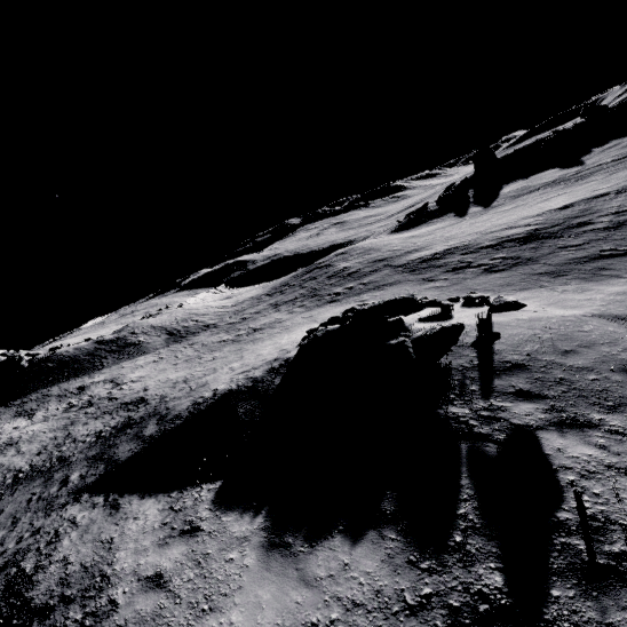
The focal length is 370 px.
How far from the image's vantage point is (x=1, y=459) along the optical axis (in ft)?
60.0

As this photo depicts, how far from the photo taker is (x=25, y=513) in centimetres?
1177

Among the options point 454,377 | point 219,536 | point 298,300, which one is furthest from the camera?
point 298,300

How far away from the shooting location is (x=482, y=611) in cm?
429

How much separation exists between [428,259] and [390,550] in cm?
1875

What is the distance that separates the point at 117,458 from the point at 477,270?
16.5 m

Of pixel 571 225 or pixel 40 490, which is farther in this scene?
pixel 571 225

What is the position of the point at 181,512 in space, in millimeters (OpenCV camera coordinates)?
(-2964, 4472, 8154)

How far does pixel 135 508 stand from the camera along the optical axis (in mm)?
9046

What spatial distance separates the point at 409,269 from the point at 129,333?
26795mm

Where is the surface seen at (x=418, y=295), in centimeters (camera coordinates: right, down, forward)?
(482, -80, 1674)

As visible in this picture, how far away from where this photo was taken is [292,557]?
6.03m

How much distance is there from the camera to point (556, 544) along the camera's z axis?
4.63 m

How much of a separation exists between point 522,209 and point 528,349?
21377mm

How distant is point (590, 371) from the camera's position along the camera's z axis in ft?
26.4

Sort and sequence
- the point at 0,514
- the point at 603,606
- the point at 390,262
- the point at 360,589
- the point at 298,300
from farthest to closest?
the point at 298,300 → the point at 390,262 → the point at 0,514 → the point at 360,589 → the point at 603,606

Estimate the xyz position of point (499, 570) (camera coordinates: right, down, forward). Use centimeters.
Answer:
(244, 336, 464)

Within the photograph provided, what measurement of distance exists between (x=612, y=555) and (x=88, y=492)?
12.7 metres

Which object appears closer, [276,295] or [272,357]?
[272,357]

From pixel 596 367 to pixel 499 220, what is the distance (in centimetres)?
2017

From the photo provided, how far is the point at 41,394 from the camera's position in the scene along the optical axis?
2803cm

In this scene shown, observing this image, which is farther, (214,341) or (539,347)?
(214,341)

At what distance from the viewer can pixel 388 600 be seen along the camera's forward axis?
483 cm
